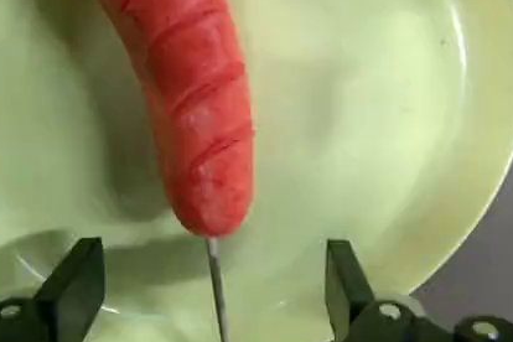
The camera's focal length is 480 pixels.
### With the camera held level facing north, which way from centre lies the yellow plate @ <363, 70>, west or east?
east

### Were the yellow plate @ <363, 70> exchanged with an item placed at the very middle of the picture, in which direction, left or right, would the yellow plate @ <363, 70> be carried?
left

